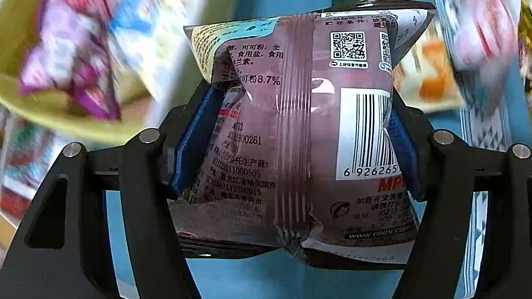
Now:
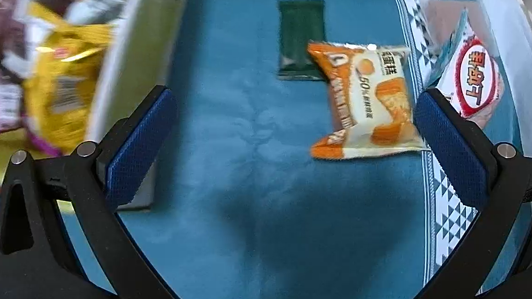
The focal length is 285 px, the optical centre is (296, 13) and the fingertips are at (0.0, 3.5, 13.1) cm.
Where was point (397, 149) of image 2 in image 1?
[442, 107]
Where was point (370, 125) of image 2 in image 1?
[419, 78]
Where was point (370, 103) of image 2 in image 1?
[418, 59]
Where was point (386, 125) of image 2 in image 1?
[432, 79]
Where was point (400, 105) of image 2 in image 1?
[443, 62]
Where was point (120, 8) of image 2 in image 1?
out of view
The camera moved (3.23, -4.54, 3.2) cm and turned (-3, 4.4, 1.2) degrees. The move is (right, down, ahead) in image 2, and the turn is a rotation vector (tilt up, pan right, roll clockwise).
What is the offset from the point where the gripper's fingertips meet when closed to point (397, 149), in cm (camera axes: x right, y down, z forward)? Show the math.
In image 1: (442, 107)
Lens distortion: too large to triangulate
Depth ≈ 21.8 cm
Right of the camera ≈ 8.9 cm
Down from the camera ≈ 12.0 cm
Offset = (right, down, depth) - fingertips = (8.9, 12.0, 21.8) - (0.0, 3.5, 13.1) = (8.9, 8.5, 8.7) cm
Between the fingers? no
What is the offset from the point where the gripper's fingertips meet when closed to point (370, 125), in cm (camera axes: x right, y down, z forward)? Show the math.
In image 1: (419, 78)
Lens distortion: noticeable, but triangulation still works here
With the camera's turn undone = (419, 78) rotated by (3, -4.4, -1.2) degrees = (394, 59)
Parallax in y = 59 - 125 = -66 px
Pixels from centre = 59 - 13 = 46 px
Depth = (focal length × move down - pixels from centre × move ahead) / parallax = (285 × (-4.54) - 46 × 3.2) / (-66) = (-1293.9 - 147.2) / (-66) = -1441.1 / (-66) = 21.8 cm
Right of the camera ≈ 6.2 cm
Down from the camera ≈ 9.4 cm
Offset = (right, down, depth) - fingertips = (6.2, 9.4, 21.8) - (0.0, 3.5, 13.1) = (6.2, 5.9, 8.7) cm
Between the fingers? no
